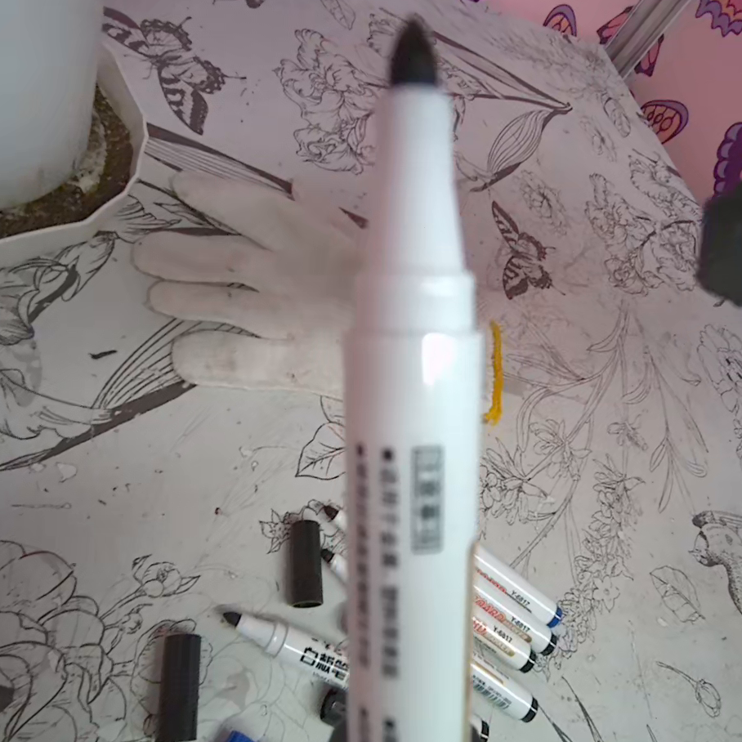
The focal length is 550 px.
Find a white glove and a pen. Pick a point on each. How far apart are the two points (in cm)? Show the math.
White glove: pixel (289, 256), depth ≈ 30.7 cm
Pen: pixel (414, 344), depth ≈ 4.9 cm
Gap across the image ≈ 11.1 cm
Depth gap = 30.7 − 4.9 = 25.8 cm
Distance = √(gap across the image² + depth gap²) = √(11.1² + 25.8²) = 28.1 cm
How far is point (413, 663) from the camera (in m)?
0.054
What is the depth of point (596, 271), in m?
0.477
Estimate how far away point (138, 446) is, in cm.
23.4
